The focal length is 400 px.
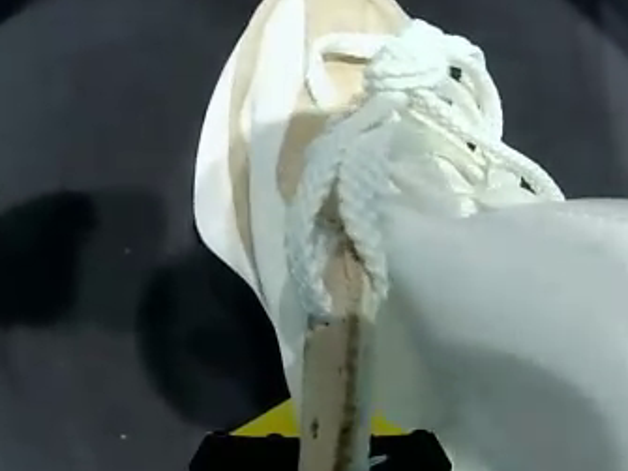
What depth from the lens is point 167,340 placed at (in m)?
0.193

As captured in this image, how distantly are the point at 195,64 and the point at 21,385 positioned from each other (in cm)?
23.0

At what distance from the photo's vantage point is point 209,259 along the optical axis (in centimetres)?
19.4

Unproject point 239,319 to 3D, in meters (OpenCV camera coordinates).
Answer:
(-0.037, 0.042, 0.192)

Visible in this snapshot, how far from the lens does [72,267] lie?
0.196m

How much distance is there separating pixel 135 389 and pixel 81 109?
16.5 cm

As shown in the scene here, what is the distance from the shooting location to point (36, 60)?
0.202 metres

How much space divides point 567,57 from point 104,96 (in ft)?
0.928

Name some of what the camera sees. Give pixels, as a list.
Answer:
- white laces (383,128)
- white tongue (608,348)

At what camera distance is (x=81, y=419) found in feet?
0.631

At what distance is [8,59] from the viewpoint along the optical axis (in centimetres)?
20.3

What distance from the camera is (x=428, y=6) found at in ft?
0.645

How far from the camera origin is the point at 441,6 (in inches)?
7.74

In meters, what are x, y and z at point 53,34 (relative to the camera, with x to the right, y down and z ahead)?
(-0.178, -0.137, 0.202)

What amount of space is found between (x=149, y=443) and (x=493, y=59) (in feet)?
0.971
